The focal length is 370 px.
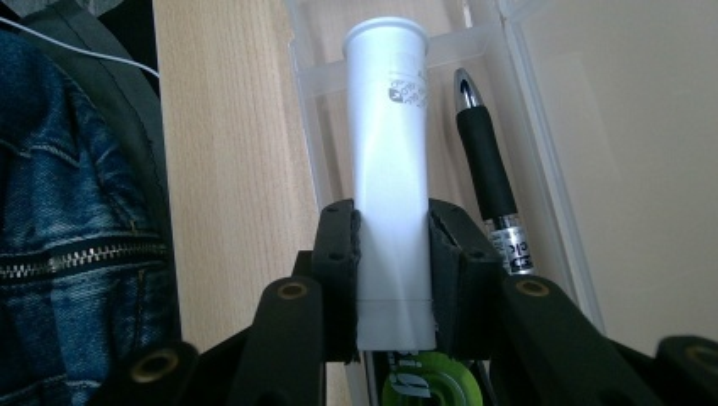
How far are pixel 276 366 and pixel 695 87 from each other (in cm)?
16.4

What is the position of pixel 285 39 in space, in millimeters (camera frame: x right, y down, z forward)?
(-30, -67, 151)

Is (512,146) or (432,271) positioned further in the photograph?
(512,146)

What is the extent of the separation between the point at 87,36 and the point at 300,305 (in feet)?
0.83

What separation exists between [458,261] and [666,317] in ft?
0.32

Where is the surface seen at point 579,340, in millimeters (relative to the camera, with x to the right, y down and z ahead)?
(34, 22, 57)

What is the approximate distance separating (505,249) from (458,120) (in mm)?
48

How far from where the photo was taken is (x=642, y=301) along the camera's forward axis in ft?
0.41

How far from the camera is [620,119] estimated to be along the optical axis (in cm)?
13.1

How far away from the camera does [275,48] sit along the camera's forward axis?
151mm

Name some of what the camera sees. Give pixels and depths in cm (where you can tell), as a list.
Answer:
- clear tray (542, 127)
- black pen (485, 153): 12.6 cm

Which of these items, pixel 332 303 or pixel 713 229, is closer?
pixel 332 303

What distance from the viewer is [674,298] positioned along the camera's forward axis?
0.402ft

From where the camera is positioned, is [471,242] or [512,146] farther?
[512,146]

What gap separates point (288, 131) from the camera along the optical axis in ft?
0.48

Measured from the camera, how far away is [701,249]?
12.3 centimetres

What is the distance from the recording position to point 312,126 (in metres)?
0.14

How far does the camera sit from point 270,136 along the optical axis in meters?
0.15
